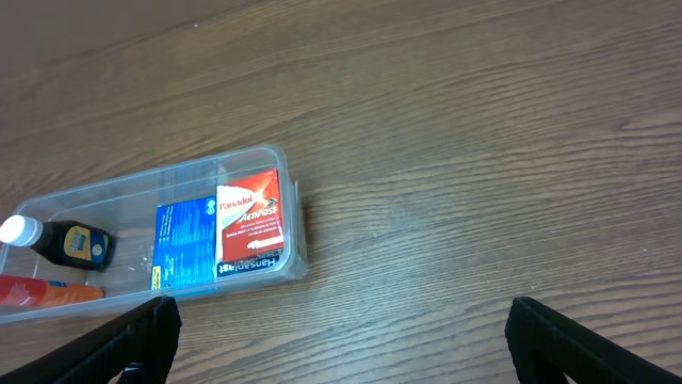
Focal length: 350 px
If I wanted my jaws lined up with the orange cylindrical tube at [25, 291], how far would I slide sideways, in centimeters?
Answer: left 31.1 centimeters
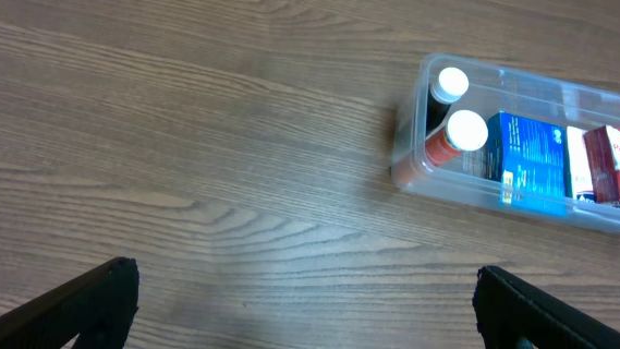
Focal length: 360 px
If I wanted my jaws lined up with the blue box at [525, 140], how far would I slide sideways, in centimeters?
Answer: right 26.0 centimeters
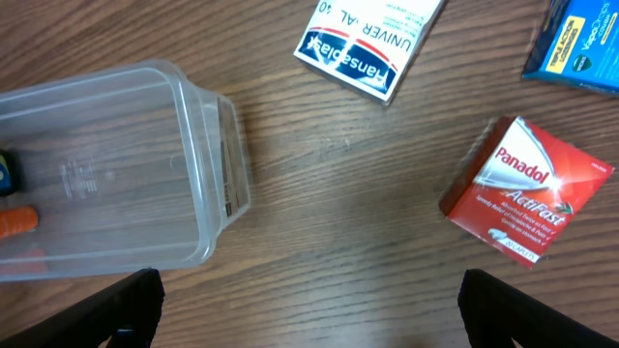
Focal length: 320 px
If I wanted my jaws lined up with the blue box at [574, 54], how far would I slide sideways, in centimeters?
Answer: right 17.5 centimeters
